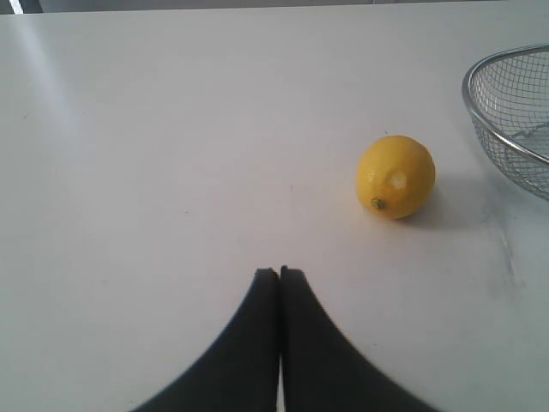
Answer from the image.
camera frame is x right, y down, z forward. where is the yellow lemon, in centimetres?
(8.3, -1.1, 28.5)

